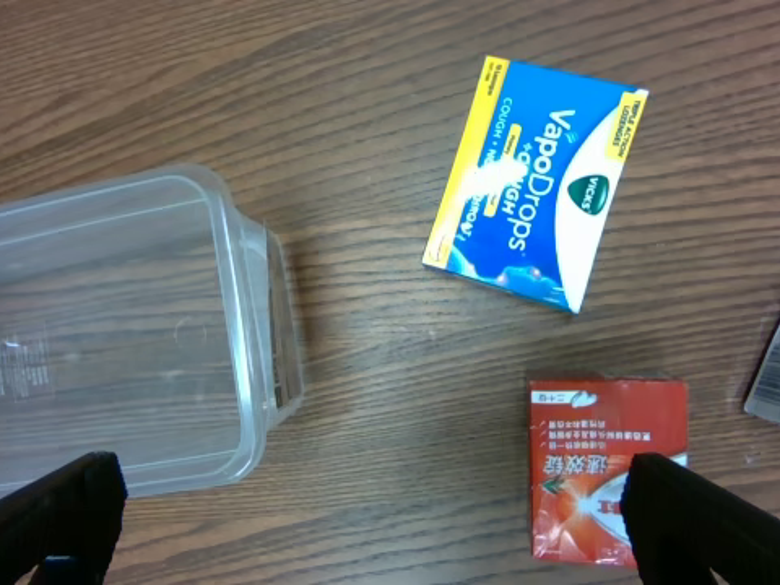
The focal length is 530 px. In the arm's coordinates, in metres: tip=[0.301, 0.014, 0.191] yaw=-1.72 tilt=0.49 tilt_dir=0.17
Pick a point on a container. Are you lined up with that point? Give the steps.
Container: at (98, 293)
Spot straight below the gripper: (427, 366)
Gap right in the image: about -0.209 m
Gap up in the image: about 0.041 m
Image right, in the arm's axes = (cos(yaw), sin(yaw)) = (cos(-1.72), sin(-1.72)) = (-0.149, -0.989)
Image up, in the arm's axes = (-sin(yaw), cos(yaw)) = (0.989, -0.149)
Move = gap right * image right + gap up * image up = -0.209 * (-0.149, -0.989) + 0.041 * (0.989, -0.149) = (0.072, 0.201) m
New position = tip + move = (0.301, 0.014) + (0.072, 0.201) = (0.373, 0.215) m
Length of the move = sqrt(0.072^2 + 0.201^2) = 0.214 m
Lined up (within 0.02 m)? 0.214 >= 0.02, so no
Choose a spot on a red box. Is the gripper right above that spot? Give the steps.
Red box: at (600, 420)
Spot straight below the gripper: (427, 366)
Gap right in the image: about 0.084 m
Gap up in the image: about -0.020 m
Image right, in the arm's axes = (cos(yaw), sin(yaw)) = (cos(-1.72), sin(-1.72)) = (-0.149, -0.989)
Image up, in the arm's axes = (-sin(yaw), cos(yaw)) = (0.989, -0.149)
Move = gap right * image right + gap up * image up = 0.084 * (-0.149, -0.989) + (-0.020) * (0.989, -0.149) = (-0.032, -0.080) m
New position = tip + move = (0.301, 0.014) + (-0.032, -0.080) = (0.269, -0.066) m
Length of the move = sqrt((-0.032)^2 + (-0.080)^2) = 0.086 m
Lined up (within 0.02 m)? 0.086 >= 0.02, so no
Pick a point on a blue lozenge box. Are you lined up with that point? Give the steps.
Blue lozenge box: at (553, 119)
Spot straight below the gripper: (427, 366)
Gap right in the image: about 0.064 m
Gap up in the image: about 0.127 m
Image right, in the arm's axes = (cos(yaw), sin(yaw)) = (cos(-1.72), sin(-1.72)) = (-0.149, -0.989)
Image up, in the arm's axes = (-sin(yaw), cos(yaw)) = (0.989, -0.149)
Move = gap right * image right + gap up * image up = 0.064 * (-0.149, -0.989) + 0.127 * (0.989, -0.149) = (0.116, -0.082) m
New position = tip + move = (0.301, 0.014) + (0.116, -0.082) = (0.417, -0.068) m
Length of the move = sqrt(0.116^2 + (-0.082)^2) = 0.142 m
Lined up (within 0.02 m)? 0.142 >= 0.02, so no
